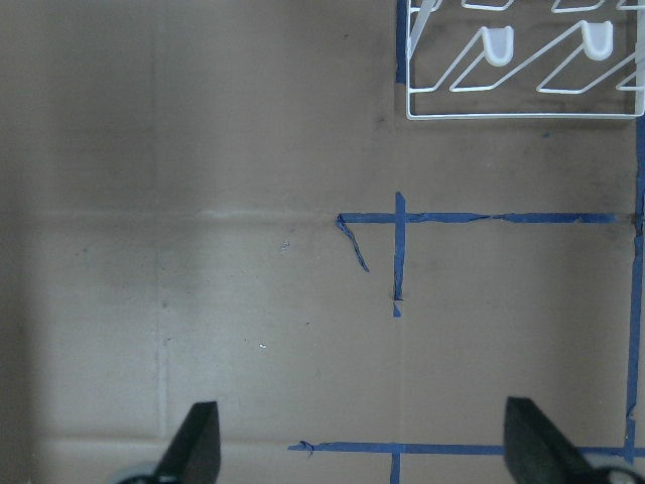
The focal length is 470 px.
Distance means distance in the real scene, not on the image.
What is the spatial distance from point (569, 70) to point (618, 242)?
0.586 ft

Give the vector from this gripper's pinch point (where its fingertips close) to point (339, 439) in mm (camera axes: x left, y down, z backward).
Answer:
(-3, 149, -331)

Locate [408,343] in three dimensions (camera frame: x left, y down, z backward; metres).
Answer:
(-0.086, 0.104, -0.483)

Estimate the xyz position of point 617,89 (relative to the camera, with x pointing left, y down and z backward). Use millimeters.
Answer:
(-288, -151, -460)

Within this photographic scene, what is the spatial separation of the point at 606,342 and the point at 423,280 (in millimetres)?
195

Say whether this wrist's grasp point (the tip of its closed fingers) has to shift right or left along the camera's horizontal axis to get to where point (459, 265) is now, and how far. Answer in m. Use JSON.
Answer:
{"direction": "right", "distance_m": 0.125}

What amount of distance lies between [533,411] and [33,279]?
51.7 centimetres

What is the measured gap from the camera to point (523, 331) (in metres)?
0.478

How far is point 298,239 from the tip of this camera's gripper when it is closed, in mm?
330

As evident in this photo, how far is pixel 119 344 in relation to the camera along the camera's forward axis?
1.626ft

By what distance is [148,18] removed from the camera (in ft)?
1.563

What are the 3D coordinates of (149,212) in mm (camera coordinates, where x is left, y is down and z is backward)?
(182, -31, -487)

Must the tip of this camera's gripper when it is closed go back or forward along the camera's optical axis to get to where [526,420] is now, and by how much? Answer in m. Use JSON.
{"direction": "back", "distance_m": 0.030}

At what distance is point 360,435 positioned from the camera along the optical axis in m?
0.490

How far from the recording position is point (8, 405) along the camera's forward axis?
0.504 meters

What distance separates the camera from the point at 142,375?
1.628 feet

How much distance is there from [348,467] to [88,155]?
1.390ft

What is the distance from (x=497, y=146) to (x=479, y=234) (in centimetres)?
8.9

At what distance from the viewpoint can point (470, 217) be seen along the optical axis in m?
0.474

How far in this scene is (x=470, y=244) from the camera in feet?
1.559

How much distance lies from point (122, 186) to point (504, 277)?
0.403 metres

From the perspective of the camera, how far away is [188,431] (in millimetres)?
126
